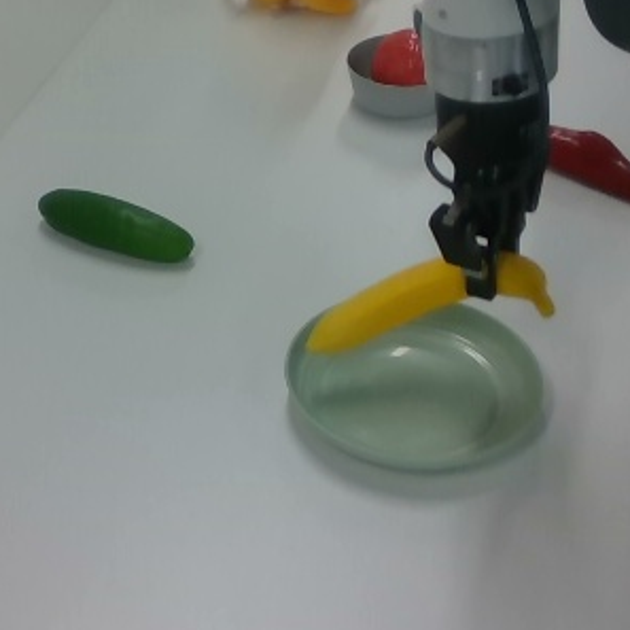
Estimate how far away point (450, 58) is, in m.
0.853
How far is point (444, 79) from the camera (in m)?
0.868
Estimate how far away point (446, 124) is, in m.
0.898
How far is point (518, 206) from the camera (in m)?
0.956
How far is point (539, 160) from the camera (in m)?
0.967
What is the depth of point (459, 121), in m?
0.885
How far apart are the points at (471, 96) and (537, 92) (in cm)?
5.3
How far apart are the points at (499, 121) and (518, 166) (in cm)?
7.1
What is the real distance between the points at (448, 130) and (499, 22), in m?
0.098
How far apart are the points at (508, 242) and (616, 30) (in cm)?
26.5
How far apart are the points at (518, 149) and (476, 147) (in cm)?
2.8
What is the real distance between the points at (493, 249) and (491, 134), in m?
0.105
